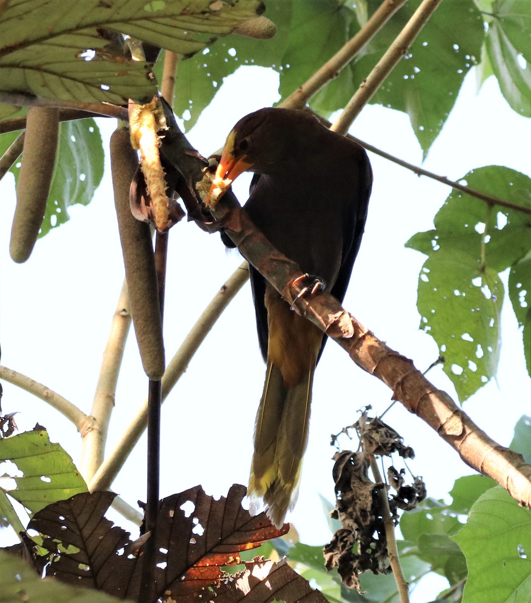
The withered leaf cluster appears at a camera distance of 100.1 cm.
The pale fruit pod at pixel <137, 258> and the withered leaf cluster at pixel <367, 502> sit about 34.5 cm from each other.
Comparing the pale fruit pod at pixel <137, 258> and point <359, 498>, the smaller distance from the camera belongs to the pale fruit pod at pixel <137, 258>.
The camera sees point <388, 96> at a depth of 141.7 cm.
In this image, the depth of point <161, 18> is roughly 76.5 cm.
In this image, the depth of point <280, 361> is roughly 131.2 cm.
